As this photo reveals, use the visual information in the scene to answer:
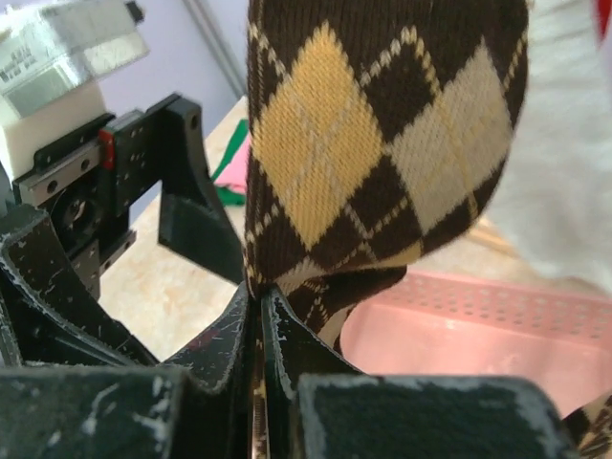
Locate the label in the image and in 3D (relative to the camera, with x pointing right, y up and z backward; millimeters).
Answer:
[54, 53], at (-82, 57, -127)

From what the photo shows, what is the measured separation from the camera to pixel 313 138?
108 mm

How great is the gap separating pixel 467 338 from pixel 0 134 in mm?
435

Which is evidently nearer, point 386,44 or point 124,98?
point 386,44

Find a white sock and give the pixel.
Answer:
[574, 190]

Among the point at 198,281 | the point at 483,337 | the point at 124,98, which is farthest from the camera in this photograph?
the point at 124,98

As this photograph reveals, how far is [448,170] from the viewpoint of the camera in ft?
0.42

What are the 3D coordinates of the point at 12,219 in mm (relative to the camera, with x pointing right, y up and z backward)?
(-99, 3, -131)

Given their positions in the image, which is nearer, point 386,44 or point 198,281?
point 386,44

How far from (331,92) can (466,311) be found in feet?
1.27

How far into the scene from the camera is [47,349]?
16.5 cm

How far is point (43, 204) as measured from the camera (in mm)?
165

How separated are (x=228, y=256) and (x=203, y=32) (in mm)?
704

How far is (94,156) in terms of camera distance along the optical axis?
17.7cm

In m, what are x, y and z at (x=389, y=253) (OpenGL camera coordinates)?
(0.027, -0.008, -0.136)

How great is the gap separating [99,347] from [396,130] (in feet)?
0.46

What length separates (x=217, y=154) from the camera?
2.587ft

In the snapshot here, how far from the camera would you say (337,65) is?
102mm

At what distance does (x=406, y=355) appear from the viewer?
0.45 metres
